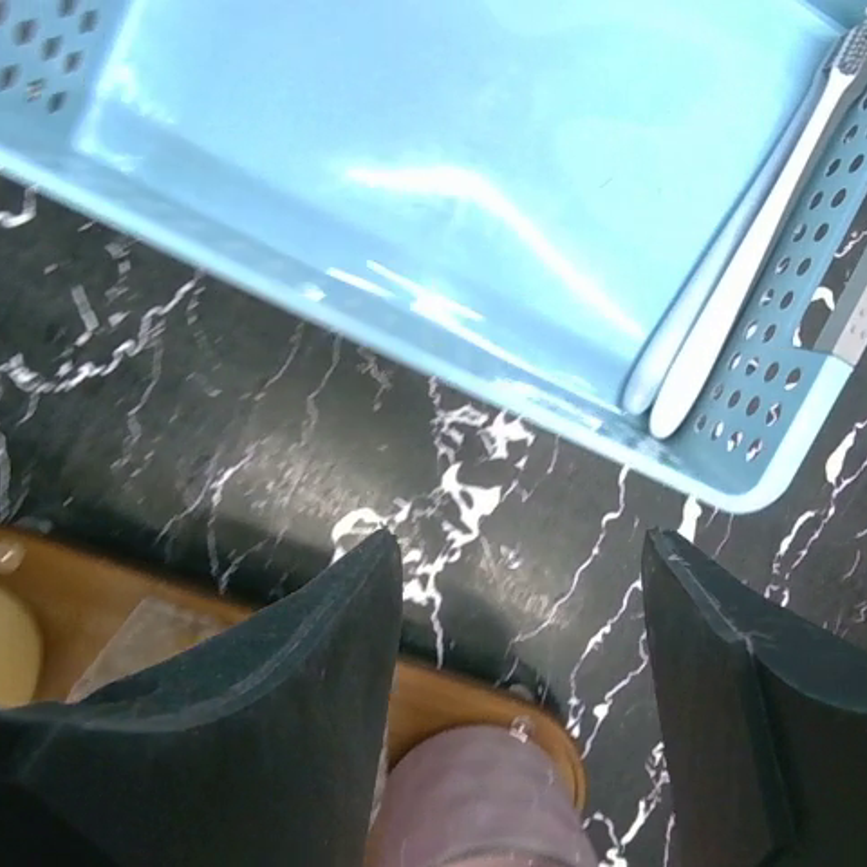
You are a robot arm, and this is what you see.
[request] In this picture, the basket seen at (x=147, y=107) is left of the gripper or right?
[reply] Left.
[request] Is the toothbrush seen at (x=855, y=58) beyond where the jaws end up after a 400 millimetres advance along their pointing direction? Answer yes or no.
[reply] No.
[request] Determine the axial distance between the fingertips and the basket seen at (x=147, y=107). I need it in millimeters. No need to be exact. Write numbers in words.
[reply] Two hundred three millimetres.
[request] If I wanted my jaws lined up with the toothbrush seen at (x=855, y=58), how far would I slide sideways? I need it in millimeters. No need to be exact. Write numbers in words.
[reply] One hundred thirty-five millimetres right.
